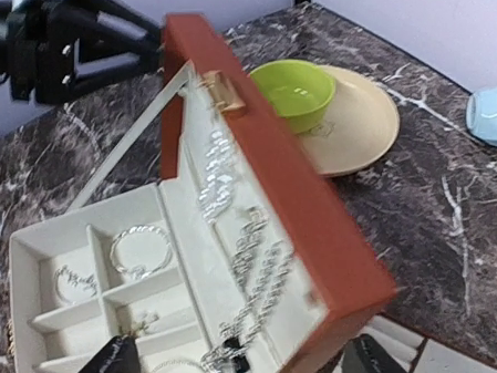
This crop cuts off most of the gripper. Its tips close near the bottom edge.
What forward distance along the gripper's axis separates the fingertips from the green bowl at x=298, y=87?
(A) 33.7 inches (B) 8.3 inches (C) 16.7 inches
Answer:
C
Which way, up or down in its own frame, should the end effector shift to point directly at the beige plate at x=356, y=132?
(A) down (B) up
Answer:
A
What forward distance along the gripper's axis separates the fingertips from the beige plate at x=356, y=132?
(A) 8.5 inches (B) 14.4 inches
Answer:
B
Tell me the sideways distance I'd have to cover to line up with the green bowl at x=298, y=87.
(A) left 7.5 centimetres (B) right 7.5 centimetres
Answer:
B
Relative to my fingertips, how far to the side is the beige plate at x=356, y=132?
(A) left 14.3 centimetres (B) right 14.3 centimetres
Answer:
B
